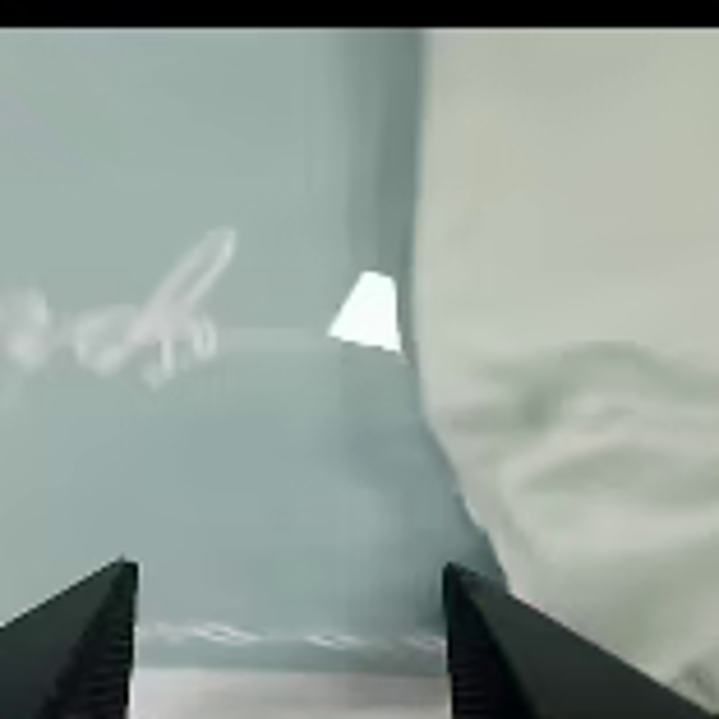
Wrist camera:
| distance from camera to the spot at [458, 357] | 10.9 in |
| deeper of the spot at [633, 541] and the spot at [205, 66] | the spot at [633, 541] |
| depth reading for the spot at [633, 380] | 11.7 in |
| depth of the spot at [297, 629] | 13.4 in |
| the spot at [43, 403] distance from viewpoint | 10.3 in |
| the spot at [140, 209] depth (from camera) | 9.2 in |
